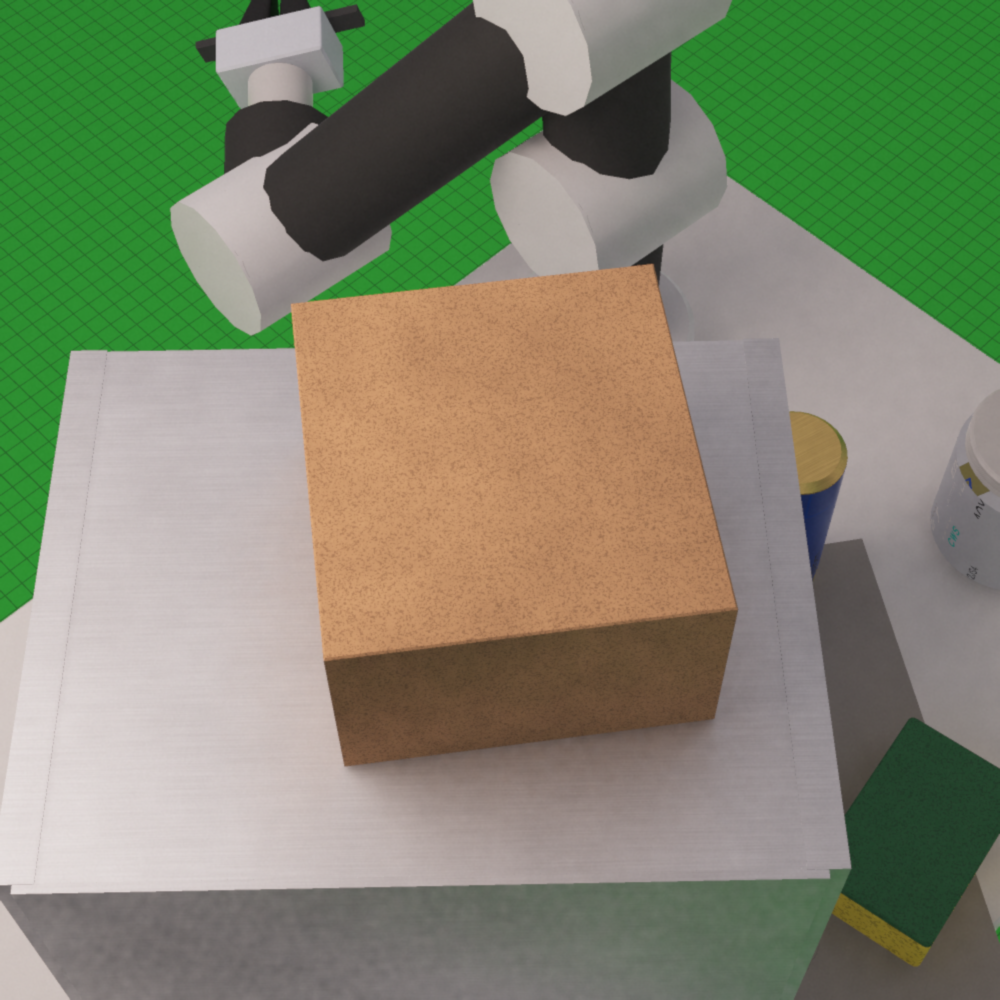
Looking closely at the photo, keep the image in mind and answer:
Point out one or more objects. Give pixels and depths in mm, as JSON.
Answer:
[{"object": "box", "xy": [508, 515], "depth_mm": 633}]

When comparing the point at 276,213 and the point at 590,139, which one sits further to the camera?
the point at 276,213

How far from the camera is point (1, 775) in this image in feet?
3.108

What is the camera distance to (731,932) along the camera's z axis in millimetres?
697

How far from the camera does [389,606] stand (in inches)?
24.09

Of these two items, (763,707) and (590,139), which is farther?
(590,139)

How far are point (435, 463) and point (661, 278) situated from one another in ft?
1.588

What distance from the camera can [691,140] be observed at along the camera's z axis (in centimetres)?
94.6

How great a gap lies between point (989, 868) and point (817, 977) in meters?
0.114

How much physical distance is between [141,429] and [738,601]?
27.4 cm

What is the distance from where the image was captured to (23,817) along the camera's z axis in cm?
66.4

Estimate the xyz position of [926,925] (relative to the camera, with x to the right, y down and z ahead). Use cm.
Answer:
(21.3, 21.2, 85.7)

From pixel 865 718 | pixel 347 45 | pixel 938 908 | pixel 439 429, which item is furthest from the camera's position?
pixel 347 45

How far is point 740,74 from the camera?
2450mm

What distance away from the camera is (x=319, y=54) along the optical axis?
1.073 metres

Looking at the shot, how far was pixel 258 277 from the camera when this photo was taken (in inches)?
39.21

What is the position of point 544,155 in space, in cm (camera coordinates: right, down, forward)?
(2.4, -18.6, 92.6)

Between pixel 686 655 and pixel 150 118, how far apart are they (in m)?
1.953
